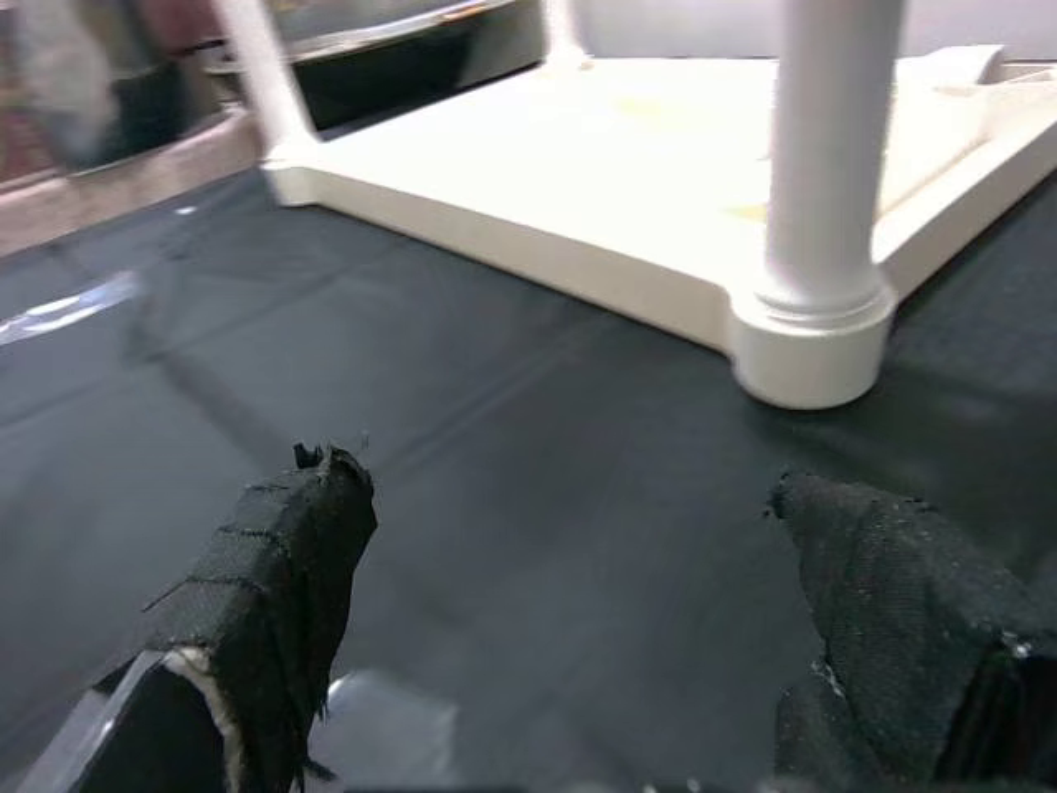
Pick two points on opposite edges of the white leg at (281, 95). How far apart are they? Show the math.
Actual size ~ 3.8 cm
Edge pixels: (254, 104), (300, 90)
Size in the image = sqrt((300 - 254)**2 + (104 - 90)**2) = 48 px
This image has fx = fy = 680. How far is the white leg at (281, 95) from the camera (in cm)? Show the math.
Distance = focal length * actual size / size in the image = 680 * 3.8 / 48 = 53.8 cm
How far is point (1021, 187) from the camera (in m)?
0.328
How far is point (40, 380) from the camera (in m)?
0.367
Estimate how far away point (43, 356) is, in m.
0.393
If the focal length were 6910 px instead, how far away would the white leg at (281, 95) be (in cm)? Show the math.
Distance = focal length * actual size / size in the image = 6910 * 3.8 / 48 = 547.0 cm
